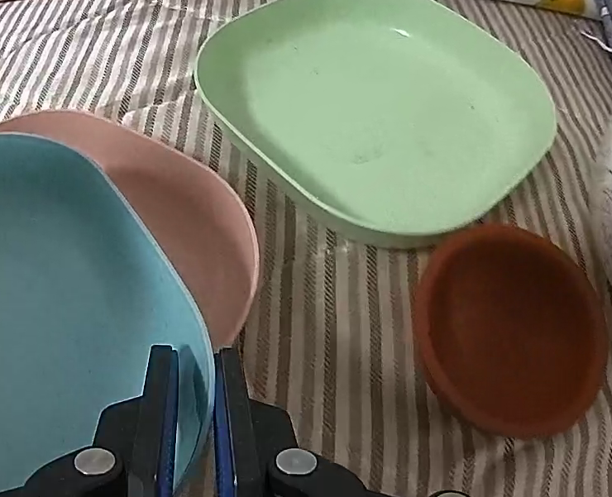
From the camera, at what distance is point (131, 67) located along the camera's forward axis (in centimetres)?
24.1

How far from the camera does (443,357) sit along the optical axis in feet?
0.502

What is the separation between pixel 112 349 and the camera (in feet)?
0.435

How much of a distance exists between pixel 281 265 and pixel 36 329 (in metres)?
0.089

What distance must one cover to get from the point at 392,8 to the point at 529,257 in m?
0.154

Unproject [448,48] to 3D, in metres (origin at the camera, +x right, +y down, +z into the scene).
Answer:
(0.077, -0.099, 0.240)

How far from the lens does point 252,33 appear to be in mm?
227

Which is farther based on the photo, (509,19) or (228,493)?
(509,19)

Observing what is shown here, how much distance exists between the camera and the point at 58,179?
143 mm

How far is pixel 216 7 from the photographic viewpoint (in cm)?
27.4

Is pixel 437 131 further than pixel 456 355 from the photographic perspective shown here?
Yes

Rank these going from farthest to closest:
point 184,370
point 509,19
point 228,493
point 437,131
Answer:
point 509,19
point 437,131
point 184,370
point 228,493

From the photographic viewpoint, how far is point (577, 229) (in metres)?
0.208

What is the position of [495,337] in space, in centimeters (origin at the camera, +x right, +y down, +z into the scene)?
(6.6, 3.0, 16.4)

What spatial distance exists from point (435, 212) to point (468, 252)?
43 mm

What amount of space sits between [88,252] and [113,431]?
0.235 feet

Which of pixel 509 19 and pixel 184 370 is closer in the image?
pixel 184 370

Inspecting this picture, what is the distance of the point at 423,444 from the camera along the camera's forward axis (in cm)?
15.7

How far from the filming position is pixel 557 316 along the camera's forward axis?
0.532 feet

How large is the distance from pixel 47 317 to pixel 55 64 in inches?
6.82

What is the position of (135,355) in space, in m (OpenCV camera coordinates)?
(-0.046, 0.030, 0.131)

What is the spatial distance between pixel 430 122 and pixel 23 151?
0.177 meters

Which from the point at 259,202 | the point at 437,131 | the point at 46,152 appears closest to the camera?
the point at 46,152
